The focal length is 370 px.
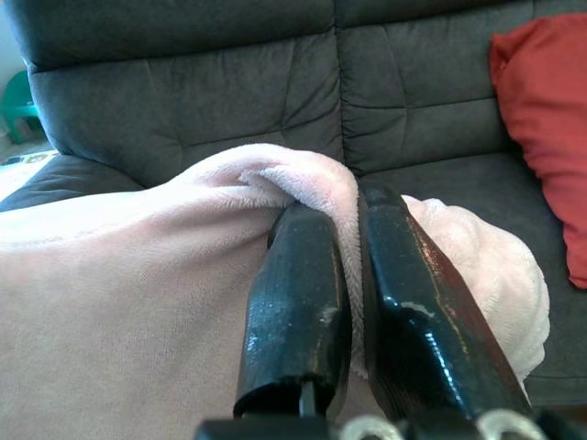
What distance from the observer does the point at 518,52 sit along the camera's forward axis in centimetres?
79.3

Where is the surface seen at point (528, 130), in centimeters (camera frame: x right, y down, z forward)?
(47.4, -16.0, 73.5)

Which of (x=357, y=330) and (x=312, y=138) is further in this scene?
(x=312, y=138)

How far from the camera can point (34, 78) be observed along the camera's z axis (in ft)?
2.693

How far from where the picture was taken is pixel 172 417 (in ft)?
0.310

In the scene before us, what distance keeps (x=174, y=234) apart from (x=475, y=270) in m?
0.078

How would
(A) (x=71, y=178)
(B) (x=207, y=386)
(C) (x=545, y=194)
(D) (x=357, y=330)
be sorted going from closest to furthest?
1. (D) (x=357, y=330)
2. (B) (x=207, y=386)
3. (C) (x=545, y=194)
4. (A) (x=71, y=178)

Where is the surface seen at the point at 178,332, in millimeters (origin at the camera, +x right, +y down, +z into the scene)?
(-30, 32, 96)

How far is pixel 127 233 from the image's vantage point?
9.9 centimetres

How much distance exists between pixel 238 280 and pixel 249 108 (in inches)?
29.98

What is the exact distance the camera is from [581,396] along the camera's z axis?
47.9 cm

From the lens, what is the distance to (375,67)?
0.828 metres

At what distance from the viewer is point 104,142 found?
2.634 feet

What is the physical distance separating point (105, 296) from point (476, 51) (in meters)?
0.938

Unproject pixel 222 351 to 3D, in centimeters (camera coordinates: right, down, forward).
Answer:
(-1.8, 3.7, 9.4)

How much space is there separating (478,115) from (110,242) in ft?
2.999

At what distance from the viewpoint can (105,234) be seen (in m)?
0.100

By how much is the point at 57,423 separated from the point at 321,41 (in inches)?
33.64

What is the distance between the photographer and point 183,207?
95mm

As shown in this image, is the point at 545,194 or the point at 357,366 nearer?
the point at 357,366

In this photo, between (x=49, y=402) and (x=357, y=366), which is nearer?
(x=357, y=366)

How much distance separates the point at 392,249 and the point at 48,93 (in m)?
0.965

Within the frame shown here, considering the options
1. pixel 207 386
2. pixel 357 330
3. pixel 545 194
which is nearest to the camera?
pixel 357 330
